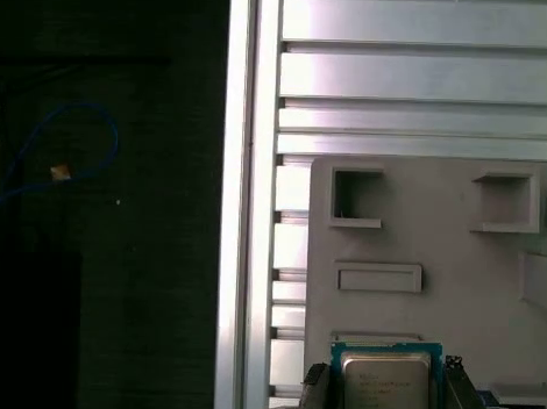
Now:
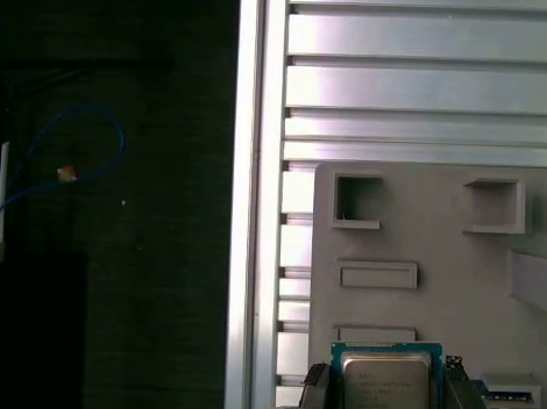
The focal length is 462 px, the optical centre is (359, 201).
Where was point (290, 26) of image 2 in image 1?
[284, 10]
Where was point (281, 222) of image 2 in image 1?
[274, 220]
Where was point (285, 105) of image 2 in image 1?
[279, 94]
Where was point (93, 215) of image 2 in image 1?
[87, 215]
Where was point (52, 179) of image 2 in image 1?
[46, 178]
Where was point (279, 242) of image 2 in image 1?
[273, 242]
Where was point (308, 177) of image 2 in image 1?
[304, 172]
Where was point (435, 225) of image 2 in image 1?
[441, 224]
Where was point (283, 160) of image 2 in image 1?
[277, 154]
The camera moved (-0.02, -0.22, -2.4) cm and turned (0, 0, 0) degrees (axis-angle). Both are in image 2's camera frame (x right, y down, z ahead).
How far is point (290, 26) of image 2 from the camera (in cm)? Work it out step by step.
Match in image 1: (284, 10)
Lens distortion: small
Corrected for the turn = (284, 10) rotated by (0, 0, 0) degrees = (284, 10)
Shift in y = 10 − 26 = -16 px
Pixels from centre = 10 − 201 = -191 px
Depth = (focal length × move down − pixels from centre × move ahead) / shift = (462 × (-0.22) − (-191) × (-2.4)) / (-16) = (-101.64 − 458.4) / (-16) = -560.04 / (-16) = 35.0 cm
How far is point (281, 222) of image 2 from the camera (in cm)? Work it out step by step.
Match in image 1: (274, 220)
Lens distortion: small
Corrected for the turn = (274, 220) rotated by (0, 0, 0) degrees = (274, 220)
Shift in x = 274 − 281 = -7 px, too small to triangulate
Estimated depth ≈ 34.4 cm
